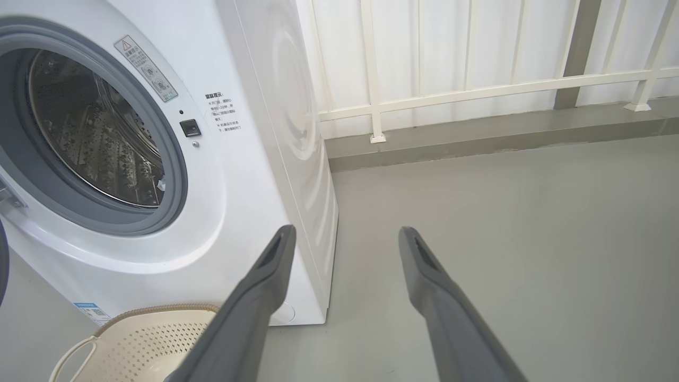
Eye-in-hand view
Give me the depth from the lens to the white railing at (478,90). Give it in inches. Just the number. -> 40
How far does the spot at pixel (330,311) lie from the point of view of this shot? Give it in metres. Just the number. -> 0.57
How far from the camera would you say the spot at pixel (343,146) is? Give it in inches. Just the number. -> 45
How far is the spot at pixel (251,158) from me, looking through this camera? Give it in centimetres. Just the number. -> 34
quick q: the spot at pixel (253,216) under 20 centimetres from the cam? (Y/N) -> N
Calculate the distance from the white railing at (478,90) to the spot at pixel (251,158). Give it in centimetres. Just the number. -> 100
